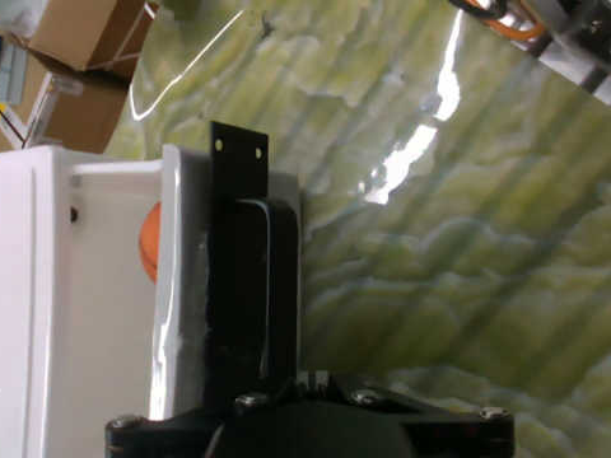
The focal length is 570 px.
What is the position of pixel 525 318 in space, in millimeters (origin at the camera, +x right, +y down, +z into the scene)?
(130, 53, 339)

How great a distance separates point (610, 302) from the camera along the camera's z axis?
0.313 metres

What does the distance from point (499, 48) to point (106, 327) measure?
28.2cm

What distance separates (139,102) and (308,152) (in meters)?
0.208

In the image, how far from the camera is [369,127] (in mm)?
409

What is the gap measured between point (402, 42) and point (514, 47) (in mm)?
79

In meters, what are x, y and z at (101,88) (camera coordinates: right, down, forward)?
(-0.561, -0.387, 1.600)

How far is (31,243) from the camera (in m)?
0.287

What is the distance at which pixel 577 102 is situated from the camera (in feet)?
1.075

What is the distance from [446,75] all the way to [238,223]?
0.204 m

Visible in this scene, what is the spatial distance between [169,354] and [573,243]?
0.232 m

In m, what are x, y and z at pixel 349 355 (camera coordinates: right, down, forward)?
(0.031, 0.090, 0.409)

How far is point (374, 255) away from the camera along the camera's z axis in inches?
15.78

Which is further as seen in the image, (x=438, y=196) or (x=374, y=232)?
(x=374, y=232)

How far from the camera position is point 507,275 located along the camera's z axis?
34.6 centimetres

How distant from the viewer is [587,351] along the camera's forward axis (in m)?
0.318

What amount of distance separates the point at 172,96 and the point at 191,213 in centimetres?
32.7

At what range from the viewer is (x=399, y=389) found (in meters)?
0.385

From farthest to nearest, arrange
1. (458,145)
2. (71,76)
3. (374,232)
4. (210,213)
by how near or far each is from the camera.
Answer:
(71,76)
(374,232)
(458,145)
(210,213)

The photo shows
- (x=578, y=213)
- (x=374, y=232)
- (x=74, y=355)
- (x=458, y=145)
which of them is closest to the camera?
(x=74, y=355)

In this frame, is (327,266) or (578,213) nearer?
(578,213)

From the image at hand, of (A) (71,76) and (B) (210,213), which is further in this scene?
(A) (71,76)

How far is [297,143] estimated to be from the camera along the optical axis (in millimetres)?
447
